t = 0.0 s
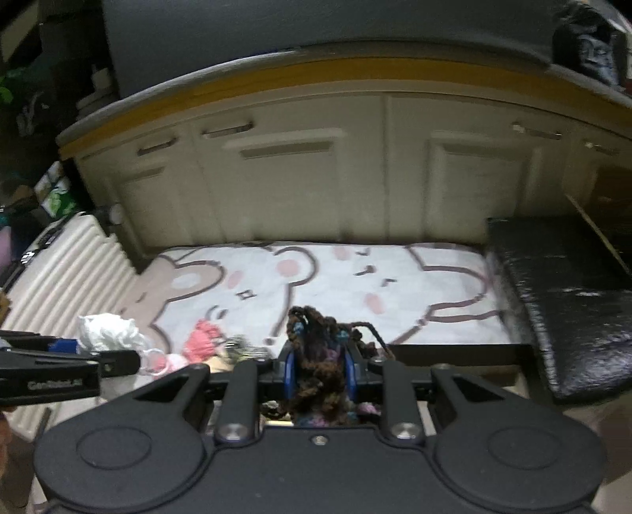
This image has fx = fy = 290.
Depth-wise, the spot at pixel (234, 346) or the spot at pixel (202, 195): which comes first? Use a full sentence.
Between the spot at pixel (234, 346) and the spot at pixel (202, 195), the one closer to the camera is the spot at pixel (234, 346).
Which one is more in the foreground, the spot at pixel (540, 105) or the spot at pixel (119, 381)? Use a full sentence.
In the depth comparison of the spot at pixel (540, 105) and the spot at pixel (119, 381), the closer one is the spot at pixel (119, 381).
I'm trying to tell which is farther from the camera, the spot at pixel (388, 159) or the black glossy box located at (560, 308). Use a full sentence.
Checking the spot at pixel (388, 159) against the black glossy box located at (560, 308), the farther from the camera turns out to be the spot at pixel (388, 159).
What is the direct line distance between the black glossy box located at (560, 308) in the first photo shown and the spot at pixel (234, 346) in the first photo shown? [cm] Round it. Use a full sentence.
Between the black glossy box located at (560, 308) in the first photo shown and the spot at pixel (234, 346) in the first photo shown, the distance is 44 cm.
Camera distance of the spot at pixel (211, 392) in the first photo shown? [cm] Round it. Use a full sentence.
Seen from the camera, the spot at pixel (211, 392) in the first photo shown lies at a depth of 8 cm.
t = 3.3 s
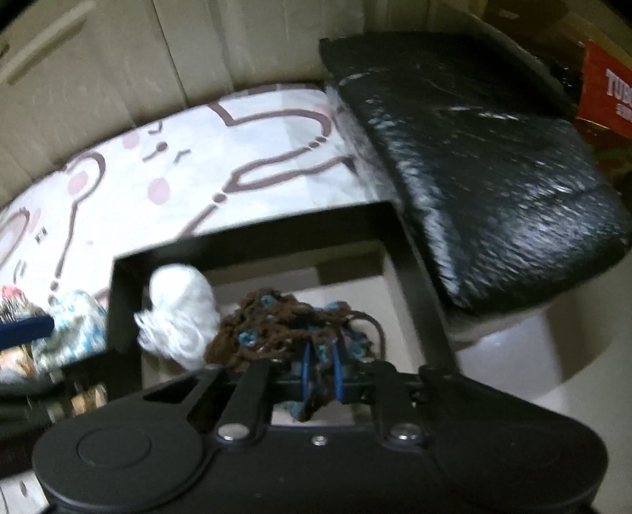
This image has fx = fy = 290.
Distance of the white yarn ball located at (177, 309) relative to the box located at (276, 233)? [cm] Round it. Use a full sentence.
The straight-line distance between the box located at (276, 233) and the white yarn ball located at (177, 309) is 8 cm.
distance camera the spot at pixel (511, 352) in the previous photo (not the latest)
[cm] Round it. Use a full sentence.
The camera is separated from the spot at pixel (511, 352) in the previous photo (not the latest) by 31 cm.
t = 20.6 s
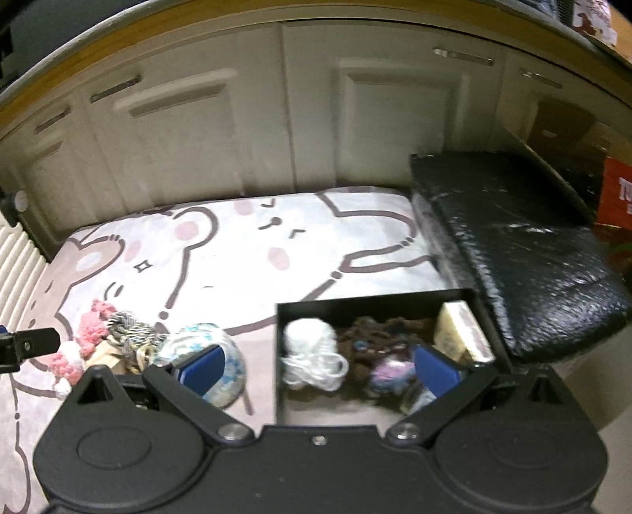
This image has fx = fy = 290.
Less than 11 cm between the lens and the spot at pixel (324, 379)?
No
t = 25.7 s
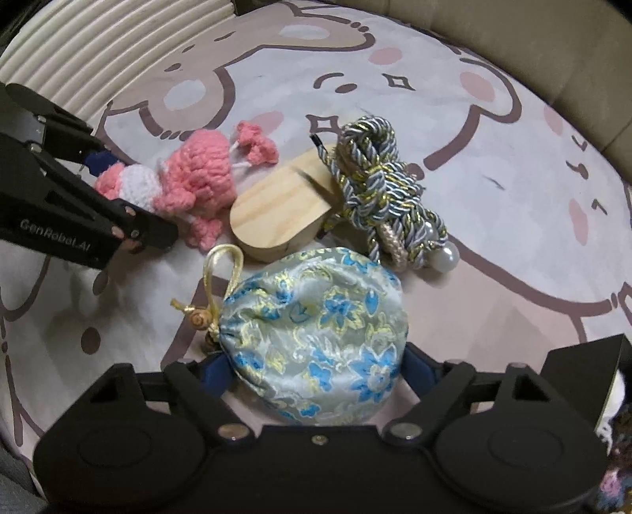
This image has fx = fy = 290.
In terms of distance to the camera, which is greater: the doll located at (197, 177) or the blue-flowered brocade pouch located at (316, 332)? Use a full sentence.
Out of the doll located at (197, 177) and the blue-flowered brocade pouch located at (316, 332), the one further from the camera is the doll.
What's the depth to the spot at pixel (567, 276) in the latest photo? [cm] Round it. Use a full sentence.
The distance between the camera and the spot at pixel (567, 276) in the latest photo comes out to 18 cm.
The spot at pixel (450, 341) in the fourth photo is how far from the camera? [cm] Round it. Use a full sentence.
The depth of the spot at pixel (450, 341) in the fourth photo is 16 cm.
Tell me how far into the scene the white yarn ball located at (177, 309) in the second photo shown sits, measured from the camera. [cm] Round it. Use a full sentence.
As far as I can tell, the white yarn ball located at (177, 309) in the second photo shown is 17 cm from the camera.
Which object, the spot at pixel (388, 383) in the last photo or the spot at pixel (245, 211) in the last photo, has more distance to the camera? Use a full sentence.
Of the spot at pixel (388, 383) in the last photo and the spot at pixel (245, 211) in the last photo, the one farther from the camera is the spot at pixel (245, 211) in the last photo.
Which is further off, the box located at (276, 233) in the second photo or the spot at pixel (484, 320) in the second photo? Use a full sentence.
Given the box located at (276, 233) in the second photo and the spot at pixel (484, 320) in the second photo, the farther one from the lens is the box located at (276, 233) in the second photo.
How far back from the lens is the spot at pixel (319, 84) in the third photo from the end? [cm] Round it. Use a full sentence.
The estimated depth of the spot at pixel (319, 84) in the third photo from the end from the camera is 35 cm.
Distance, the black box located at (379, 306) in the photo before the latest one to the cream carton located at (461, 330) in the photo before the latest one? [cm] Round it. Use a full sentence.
From the black box located at (379, 306) in the photo before the latest one to the cream carton located at (461, 330) in the photo before the latest one it is 8 cm.
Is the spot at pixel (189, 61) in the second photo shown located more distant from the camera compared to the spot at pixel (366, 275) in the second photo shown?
Yes
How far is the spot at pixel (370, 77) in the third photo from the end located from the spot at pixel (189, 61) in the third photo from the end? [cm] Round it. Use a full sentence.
The distance of the spot at pixel (370, 77) in the third photo from the end from the spot at pixel (189, 61) in the third photo from the end is about 24 cm.
